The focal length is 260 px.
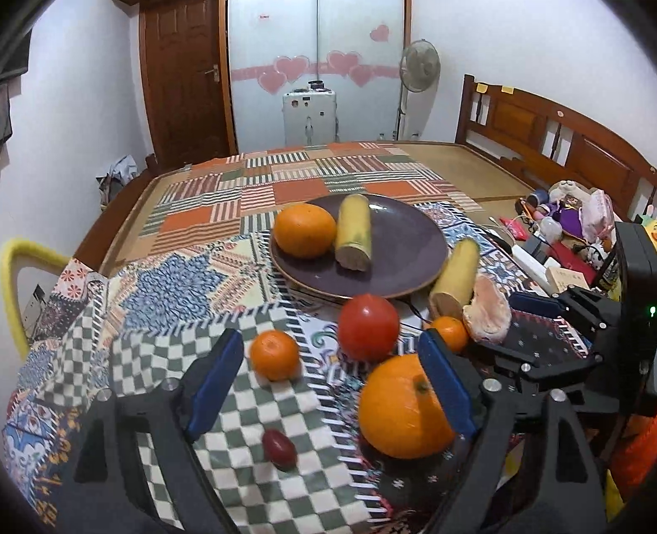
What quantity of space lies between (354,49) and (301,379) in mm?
2298

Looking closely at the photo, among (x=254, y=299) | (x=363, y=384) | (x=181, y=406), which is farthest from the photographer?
(x=254, y=299)

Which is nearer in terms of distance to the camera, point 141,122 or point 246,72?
point 246,72

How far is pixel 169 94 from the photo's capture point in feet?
5.717

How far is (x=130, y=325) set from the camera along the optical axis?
205mm

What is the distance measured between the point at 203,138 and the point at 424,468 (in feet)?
9.365

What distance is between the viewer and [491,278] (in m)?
0.256

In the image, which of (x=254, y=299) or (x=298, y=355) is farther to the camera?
(x=254, y=299)

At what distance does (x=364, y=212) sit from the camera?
27.9cm

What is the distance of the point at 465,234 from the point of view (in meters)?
0.322

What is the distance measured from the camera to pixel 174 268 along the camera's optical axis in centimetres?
28.2

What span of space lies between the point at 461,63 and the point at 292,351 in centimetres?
198.0

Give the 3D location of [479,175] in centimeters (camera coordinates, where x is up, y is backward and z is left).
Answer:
(44.4, -104.2, -73.3)

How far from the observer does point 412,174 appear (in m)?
0.966

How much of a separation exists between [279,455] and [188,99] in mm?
2815

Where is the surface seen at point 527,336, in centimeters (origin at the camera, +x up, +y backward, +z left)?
(-7.0, -19.4, -19.8)

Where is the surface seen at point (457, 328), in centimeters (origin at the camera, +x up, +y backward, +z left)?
(-4.7, -17.5, -9.8)

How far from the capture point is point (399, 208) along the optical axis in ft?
1.075

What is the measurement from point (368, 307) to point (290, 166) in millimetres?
973

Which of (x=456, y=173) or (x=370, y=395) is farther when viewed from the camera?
(x=456, y=173)

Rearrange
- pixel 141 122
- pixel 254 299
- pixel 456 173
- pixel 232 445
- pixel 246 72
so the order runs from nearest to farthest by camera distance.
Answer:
pixel 232 445 → pixel 254 299 → pixel 456 173 → pixel 246 72 → pixel 141 122

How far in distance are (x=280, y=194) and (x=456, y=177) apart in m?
0.754

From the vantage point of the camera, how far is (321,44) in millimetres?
1458
